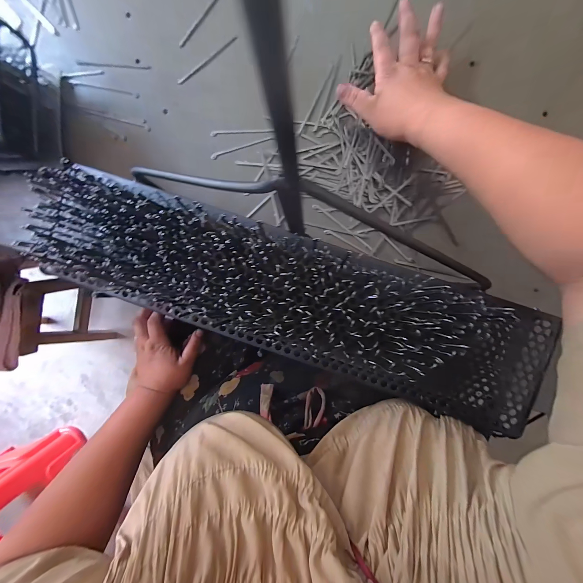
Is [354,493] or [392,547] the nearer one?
[392,547]

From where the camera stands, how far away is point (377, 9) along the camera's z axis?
334 mm

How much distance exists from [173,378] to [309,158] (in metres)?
0.39

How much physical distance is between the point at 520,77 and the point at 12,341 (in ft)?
3.57

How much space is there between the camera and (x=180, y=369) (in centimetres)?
38.5

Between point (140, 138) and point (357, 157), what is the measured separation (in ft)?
1.06

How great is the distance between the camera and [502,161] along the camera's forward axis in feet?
0.74

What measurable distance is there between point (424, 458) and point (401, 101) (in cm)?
36.7

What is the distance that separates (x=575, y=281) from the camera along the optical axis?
0.647ft

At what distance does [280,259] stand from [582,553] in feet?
0.84

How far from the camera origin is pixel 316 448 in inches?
10.63

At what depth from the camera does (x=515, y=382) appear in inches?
11.27

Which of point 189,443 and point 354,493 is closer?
point 354,493

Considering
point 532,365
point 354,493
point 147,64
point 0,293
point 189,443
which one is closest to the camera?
point 354,493

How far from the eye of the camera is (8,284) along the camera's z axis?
58.2cm

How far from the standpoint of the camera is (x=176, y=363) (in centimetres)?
38.3

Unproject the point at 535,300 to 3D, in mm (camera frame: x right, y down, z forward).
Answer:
(347, 12, 354)

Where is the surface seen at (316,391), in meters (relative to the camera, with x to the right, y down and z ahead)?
(0.034, 0.138, 0.344)

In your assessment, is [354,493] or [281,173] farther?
[281,173]

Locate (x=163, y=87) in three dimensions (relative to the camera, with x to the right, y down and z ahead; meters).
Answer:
(-0.191, -0.305, 0.371)

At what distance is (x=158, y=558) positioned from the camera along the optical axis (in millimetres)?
169

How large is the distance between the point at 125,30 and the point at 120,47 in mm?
26

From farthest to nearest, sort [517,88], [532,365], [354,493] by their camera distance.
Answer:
[517,88]
[532,365]
[354,493]
